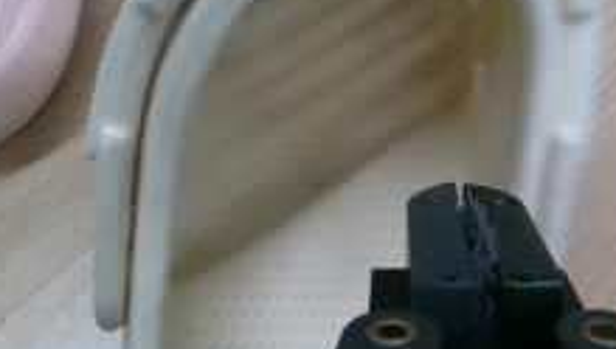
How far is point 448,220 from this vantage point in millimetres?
101

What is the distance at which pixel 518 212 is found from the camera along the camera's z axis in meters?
0.10

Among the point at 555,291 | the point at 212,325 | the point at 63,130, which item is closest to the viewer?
the point at 555,291

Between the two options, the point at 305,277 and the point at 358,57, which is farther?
the point at 358,57

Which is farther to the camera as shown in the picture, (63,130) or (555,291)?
(63,130)

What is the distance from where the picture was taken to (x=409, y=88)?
199 mm

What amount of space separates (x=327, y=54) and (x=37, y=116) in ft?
0.29

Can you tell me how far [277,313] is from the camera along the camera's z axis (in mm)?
173

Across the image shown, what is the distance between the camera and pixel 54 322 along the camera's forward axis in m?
0.17

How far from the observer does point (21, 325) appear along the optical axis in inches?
6.80

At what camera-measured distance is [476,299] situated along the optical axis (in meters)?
0.08

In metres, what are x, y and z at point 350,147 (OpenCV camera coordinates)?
(0.014, -0.008, 0.192)

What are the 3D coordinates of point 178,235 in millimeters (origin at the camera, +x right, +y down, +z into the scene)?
(-36, 18, 182)

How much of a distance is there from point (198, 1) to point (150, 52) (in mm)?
12

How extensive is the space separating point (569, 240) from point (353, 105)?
0.263 feet

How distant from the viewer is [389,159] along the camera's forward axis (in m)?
0.19

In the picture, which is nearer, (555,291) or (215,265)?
(555,291)

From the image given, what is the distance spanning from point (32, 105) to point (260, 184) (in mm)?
67

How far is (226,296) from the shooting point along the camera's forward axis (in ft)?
0.57

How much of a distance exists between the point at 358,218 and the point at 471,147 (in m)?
0.04

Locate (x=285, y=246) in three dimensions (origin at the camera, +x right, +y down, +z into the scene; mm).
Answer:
(-6, 21, 180)

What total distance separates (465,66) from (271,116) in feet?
0.21

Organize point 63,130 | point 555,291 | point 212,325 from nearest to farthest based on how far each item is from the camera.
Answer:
point 555,291
point 212,325
point 63,130
